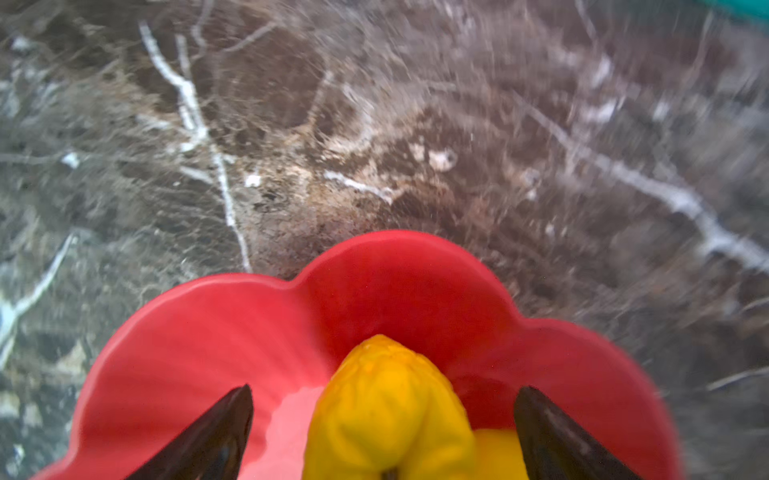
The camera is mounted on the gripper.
In the wrist camera image, does the red flower-shaped fruit bowl at x=236, y=329 need to be moved right or left to be at the bumpy yellow fruit at x=388, y=422?
Answer: right
In the photo, compared with the bumpy yellow fruit at x=388, y=422, is the red flower-shaped fruit bowl at x=236, y=329 down or up?
Answer: up
